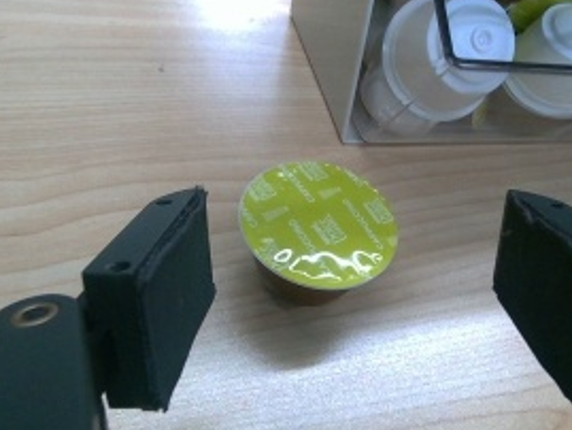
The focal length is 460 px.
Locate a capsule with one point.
(x=317, y=228)
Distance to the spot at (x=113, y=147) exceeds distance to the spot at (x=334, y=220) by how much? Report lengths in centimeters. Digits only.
5.5
